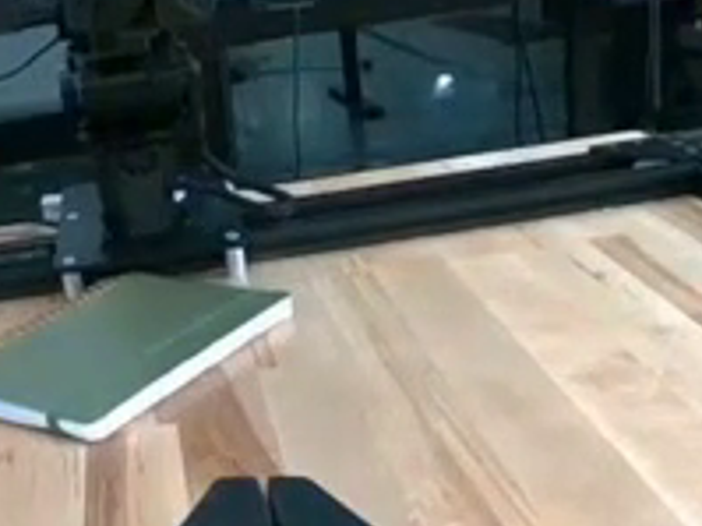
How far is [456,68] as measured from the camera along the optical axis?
3356 mm

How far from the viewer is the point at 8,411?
0.560 metres

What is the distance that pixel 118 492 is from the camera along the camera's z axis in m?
0.485

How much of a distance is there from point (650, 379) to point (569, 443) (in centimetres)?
7.1

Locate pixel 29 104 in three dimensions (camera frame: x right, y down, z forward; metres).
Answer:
(-0.314, -0.155, 1.090)

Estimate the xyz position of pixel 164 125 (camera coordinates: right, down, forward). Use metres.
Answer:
(-0.122, -0.088, 0.728)

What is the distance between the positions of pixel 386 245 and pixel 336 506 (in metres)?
0.672

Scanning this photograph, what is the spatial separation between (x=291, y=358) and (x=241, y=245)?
16.1cm

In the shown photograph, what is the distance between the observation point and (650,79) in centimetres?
359.7

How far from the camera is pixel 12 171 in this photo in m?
1.093

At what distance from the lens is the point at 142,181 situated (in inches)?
28.91

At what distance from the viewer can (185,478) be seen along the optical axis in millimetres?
492

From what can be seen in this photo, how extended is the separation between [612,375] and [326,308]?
0.178 m

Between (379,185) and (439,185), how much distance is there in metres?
0.044

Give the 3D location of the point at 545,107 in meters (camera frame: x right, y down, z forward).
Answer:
(0.542, -0.446, 3.501)

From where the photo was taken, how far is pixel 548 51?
3.475 m

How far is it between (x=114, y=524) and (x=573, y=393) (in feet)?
0.724

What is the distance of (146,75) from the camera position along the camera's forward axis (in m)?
0.697
